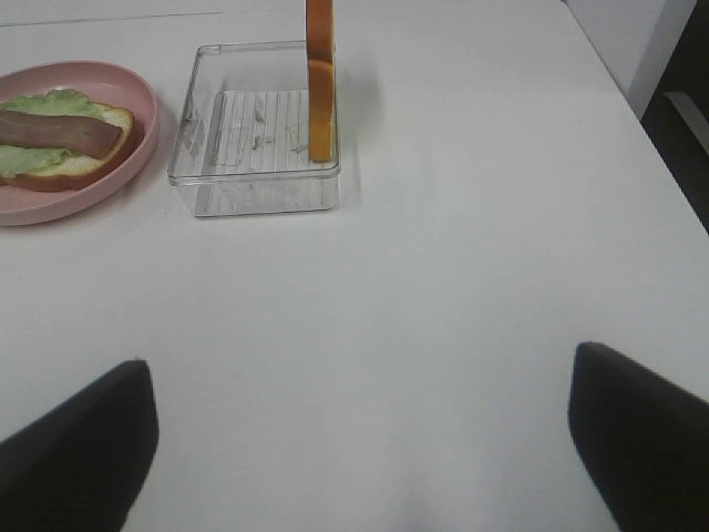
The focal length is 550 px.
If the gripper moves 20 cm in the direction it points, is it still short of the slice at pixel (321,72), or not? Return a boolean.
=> true
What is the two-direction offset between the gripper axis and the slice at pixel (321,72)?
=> Needs 1.8 cm to the left and 4.5 cm up to point at the slice at pixel (321,72).
